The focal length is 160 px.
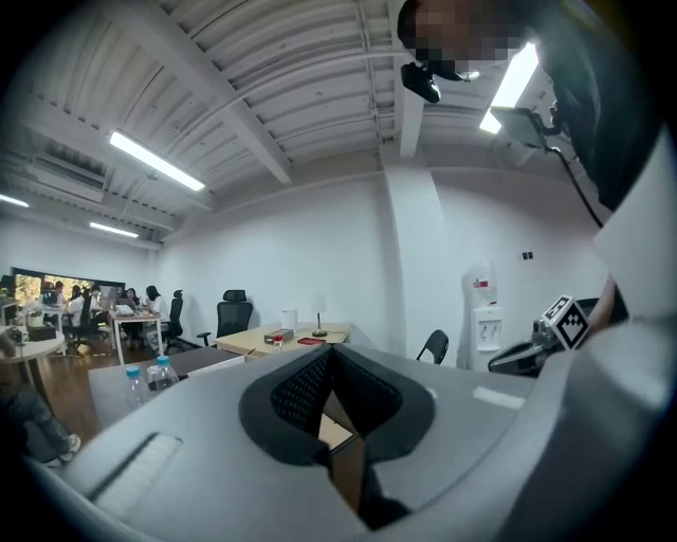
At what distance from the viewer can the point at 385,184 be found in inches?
71.57

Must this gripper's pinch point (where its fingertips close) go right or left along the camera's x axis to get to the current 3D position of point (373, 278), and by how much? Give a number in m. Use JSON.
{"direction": "right", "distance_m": 0.447}

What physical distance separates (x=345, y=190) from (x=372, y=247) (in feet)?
2.744

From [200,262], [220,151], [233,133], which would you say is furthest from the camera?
[200,262]

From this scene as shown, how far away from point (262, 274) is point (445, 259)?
7.262ft

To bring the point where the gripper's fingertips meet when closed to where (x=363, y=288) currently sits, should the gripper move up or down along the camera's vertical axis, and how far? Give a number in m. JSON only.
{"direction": "down", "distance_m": 0.191}

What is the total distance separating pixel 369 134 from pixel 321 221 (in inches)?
50.04

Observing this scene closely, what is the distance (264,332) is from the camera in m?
1.390

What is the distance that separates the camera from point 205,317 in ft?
7.640

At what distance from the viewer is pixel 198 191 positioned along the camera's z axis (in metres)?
2.094

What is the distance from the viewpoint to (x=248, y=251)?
2.204 metres

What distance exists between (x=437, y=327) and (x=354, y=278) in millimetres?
1006

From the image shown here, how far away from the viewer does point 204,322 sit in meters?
2.327

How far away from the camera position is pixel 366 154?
73.04 inches

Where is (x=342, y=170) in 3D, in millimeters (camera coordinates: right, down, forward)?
(119, -1245, 1891)

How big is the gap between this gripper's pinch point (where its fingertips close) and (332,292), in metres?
1.752

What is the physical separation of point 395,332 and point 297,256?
1473 mm

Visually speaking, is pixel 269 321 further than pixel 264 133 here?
Yes

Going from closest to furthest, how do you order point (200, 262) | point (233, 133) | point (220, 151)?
point (233, 133) < point (220, 151) < point (200, 262)

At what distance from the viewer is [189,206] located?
2.586 m

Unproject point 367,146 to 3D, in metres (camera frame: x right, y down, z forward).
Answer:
(0.460, -1.603, 1.811)

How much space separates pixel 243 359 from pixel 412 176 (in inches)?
83.17

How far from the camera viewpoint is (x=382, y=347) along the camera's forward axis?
1641mm

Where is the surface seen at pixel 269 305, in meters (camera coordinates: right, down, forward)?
(-0.860, 0.522, 2.035)

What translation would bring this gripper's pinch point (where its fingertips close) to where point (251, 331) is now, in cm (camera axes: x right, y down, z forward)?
(-80.7, 58.5, 128.9)

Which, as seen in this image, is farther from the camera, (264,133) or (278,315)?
(278,315)

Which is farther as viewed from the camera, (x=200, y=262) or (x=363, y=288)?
(x=200, y=262)
